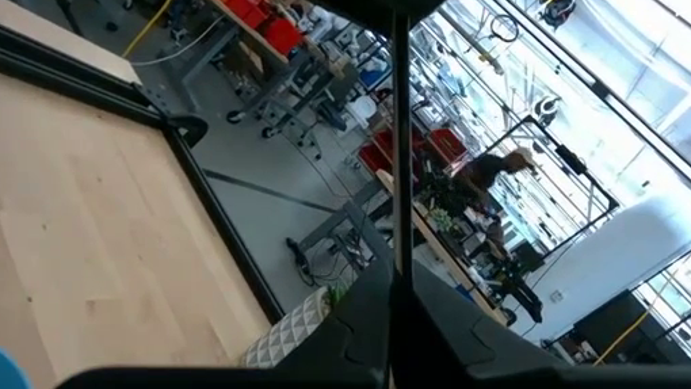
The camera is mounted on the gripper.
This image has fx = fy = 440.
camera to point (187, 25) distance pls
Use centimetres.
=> 323.5
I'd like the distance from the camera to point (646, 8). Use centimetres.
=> 320.9
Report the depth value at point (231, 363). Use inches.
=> 18.6
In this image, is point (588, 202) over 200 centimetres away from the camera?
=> yes
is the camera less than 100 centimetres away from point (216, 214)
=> yes
